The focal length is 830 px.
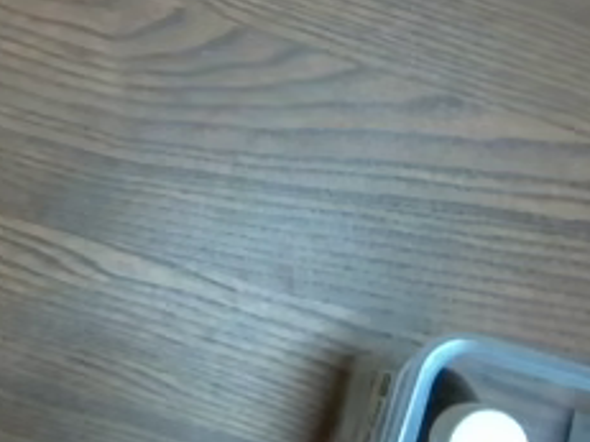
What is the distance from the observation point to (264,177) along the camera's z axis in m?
0.409

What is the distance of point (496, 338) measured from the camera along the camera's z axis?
1.413 feet

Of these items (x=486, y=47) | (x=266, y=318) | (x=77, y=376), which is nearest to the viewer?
(x=77, y=376)

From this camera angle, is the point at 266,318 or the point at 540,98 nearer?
the point at 266,318

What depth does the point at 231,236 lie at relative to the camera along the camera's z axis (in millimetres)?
402

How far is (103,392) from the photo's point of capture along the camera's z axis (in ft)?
1.244

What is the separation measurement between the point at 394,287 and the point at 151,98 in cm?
15.1

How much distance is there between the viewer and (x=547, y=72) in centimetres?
45.2

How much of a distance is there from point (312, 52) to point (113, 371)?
18.4cm

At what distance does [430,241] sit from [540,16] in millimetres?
132

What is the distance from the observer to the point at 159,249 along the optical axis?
393 mm

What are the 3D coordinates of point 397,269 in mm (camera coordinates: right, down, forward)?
(48, 24, 421)

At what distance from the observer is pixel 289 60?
1.372ft

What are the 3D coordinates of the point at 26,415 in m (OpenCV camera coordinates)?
(-0.125, 0.090, 0.369)

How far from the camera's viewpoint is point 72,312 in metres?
0.379

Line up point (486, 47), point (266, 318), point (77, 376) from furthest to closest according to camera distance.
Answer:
point (486, 47) > point (266, 318) > point (77, 376)

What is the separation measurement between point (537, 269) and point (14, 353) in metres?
0.263

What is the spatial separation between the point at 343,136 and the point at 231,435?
156 mm

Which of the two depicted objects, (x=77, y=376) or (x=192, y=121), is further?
(x=192, y=121)

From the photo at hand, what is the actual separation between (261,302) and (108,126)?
11.2 cm

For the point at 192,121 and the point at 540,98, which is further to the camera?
the point at 540,98

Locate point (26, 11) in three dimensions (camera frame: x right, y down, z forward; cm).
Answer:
(-12.9, -10.0, 38.8)

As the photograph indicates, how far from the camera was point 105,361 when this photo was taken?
15.00 inches
